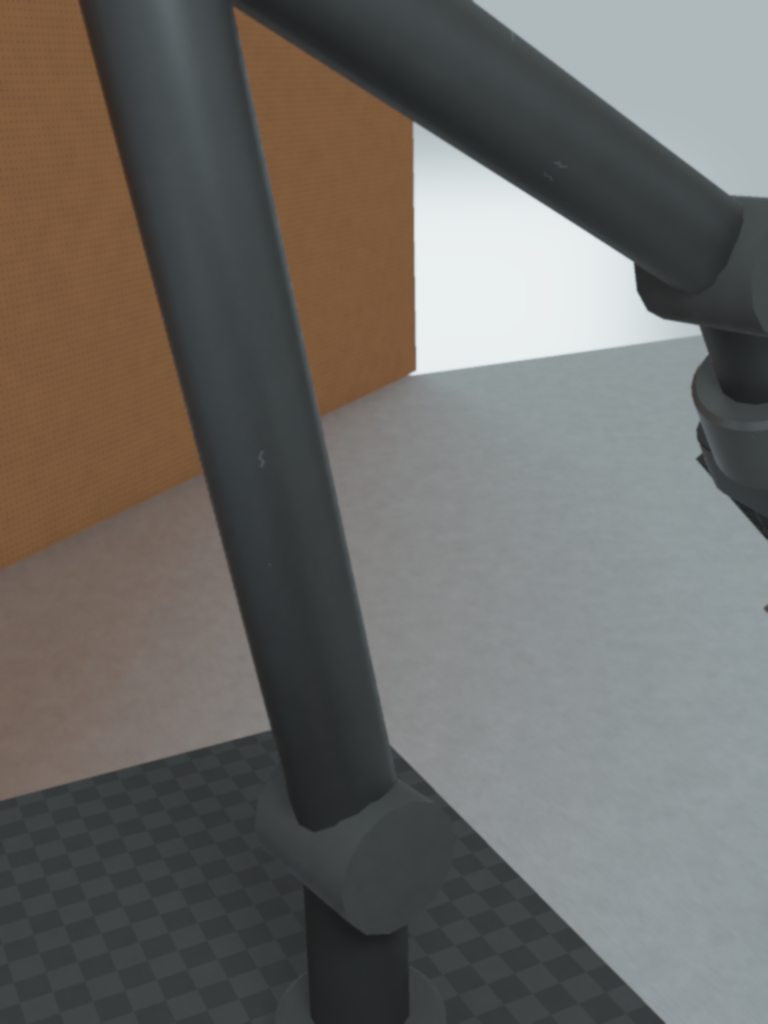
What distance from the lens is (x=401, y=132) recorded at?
4857mm

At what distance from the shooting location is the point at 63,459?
3.353 meters

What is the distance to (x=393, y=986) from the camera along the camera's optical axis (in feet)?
1.712

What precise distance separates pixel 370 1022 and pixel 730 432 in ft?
1.045

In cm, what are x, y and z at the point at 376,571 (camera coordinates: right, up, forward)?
(-2.0, -15.5, 312.8)

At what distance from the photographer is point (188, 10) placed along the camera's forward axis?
1.157 feet

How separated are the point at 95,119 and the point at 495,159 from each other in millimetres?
3100

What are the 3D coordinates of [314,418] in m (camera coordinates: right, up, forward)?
(-0.024, 0.033, 0.423)

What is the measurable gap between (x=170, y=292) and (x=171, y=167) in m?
0.041

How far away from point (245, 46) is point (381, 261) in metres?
1.200

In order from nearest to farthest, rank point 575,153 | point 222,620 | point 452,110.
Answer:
1. point 452,110
2. point 575,153
3. point 222,620

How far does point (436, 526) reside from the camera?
343.4 centimetres

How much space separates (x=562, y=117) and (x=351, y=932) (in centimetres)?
33.7

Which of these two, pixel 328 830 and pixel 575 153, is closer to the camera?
pixel 575 153

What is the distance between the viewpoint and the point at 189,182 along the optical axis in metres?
0.371

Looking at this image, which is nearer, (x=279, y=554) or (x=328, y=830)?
(x=279, y=554)

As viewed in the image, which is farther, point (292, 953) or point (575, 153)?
point (292, 953)

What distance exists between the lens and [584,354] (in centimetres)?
552.6

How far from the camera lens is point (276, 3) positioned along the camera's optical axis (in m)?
0.378

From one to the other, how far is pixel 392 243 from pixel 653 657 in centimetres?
275.1

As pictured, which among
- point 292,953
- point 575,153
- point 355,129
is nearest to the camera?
point 575,153

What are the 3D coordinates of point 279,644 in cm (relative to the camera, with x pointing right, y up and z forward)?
(-3.9, -4.9, 44.7)

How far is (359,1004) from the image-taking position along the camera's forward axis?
517 mm
